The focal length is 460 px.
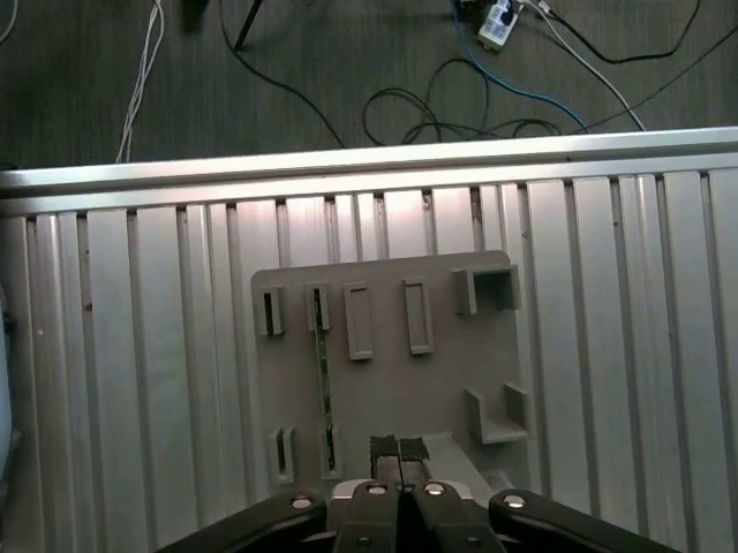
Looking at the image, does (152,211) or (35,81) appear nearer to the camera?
(152,211)

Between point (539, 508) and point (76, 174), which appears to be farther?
point (76, 174)

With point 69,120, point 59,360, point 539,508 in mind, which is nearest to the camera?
point 539,508

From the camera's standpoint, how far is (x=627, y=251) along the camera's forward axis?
0.380 metres

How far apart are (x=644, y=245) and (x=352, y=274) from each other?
0.248 metres

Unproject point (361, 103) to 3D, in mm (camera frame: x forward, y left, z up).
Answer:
(1236, 15, 489)

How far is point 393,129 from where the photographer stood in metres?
1.240

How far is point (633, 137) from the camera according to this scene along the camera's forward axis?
1.252ft

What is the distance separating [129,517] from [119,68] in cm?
124.6

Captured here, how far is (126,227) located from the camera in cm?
36.5

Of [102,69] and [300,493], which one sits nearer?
[300,493]

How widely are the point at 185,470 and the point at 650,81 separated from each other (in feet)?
4.955

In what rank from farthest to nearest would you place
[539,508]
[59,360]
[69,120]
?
[69,120], [59,360], [539,508]

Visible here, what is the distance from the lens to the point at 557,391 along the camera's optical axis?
1.225ft

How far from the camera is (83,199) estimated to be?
1.187ft

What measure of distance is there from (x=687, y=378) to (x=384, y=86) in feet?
3.549

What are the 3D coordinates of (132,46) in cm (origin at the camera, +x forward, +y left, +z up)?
(121.9, 63.4, 63.9)

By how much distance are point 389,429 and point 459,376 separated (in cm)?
7.0

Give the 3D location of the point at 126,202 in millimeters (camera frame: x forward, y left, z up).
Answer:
(364, 193, 65)

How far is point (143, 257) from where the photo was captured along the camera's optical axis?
1.196 ft

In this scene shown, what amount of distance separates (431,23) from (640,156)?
1.056 metres

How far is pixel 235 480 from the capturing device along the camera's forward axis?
1.181ft

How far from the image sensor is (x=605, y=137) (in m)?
0.381
